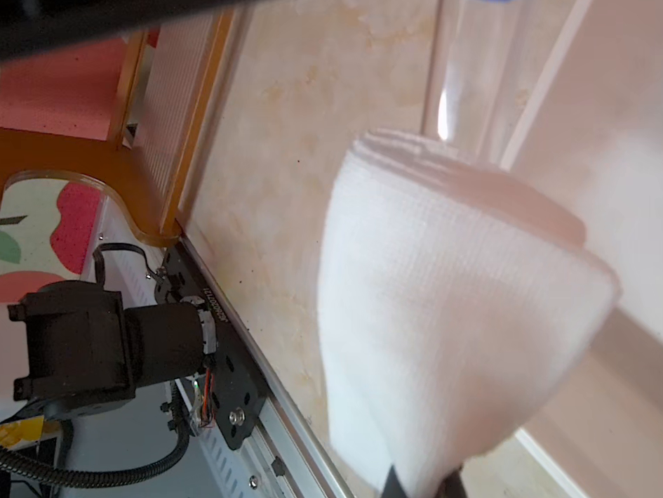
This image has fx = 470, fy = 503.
Where along the depth axis is the spot at pixel [244, 381], counting from the camera?
Options: 41.1 cm | 68.7 cm
41.1 cm
How much is the distance from the spot at pixel [264, 201] to the spot at pixel [210, 357]?
Options: 8.0 cm | 14.3 cm
14.3 cm
quick check: the spot at pixel [197, 459] or the spot at pixel [380, 164] closer to cam?
Options: the spot at pixel [197, 459] | the spot at pixel [380, 164]
the spot at pixel [380, 164]
Work out how far the spot at pixel [210, 357] is from the camera's viewpoint.
Options: 44.9 cm | 69.9 cm
44.9 cm
What's the depth to the spot at pixel [583, 477]?
Options: 14.8 cm | 10.2 cm
14.8 cm
